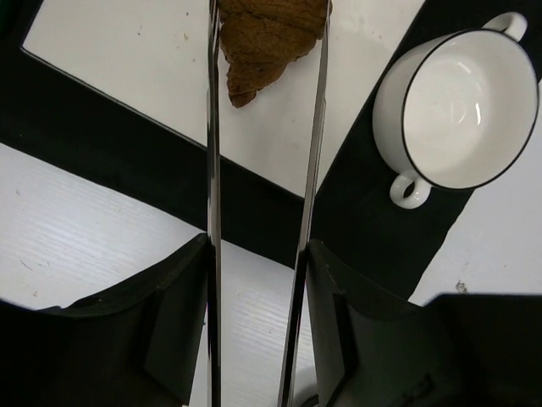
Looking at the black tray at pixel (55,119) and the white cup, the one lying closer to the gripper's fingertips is the black tray.
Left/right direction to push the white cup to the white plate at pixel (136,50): left.
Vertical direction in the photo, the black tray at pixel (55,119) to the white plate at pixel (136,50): up.
